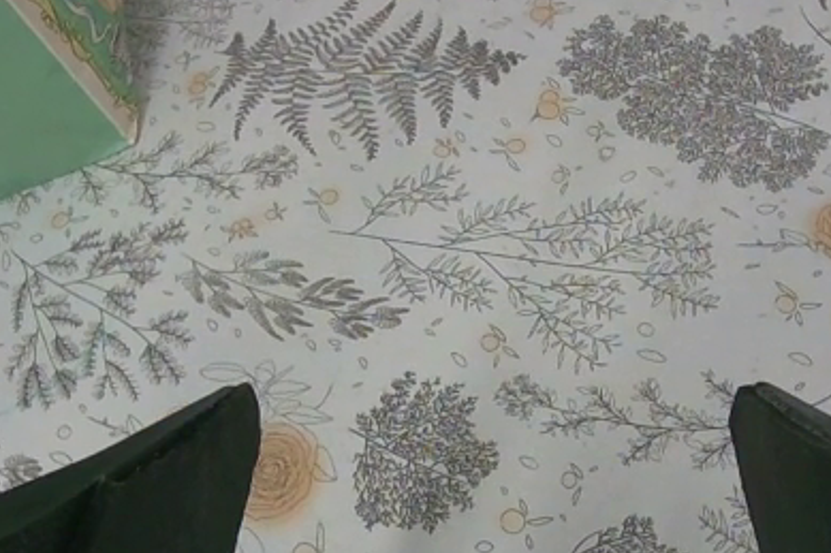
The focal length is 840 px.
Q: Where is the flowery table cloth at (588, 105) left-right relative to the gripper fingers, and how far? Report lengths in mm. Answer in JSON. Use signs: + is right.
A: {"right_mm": 41}
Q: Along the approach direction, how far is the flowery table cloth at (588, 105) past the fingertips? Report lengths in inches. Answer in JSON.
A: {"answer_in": 9.2}
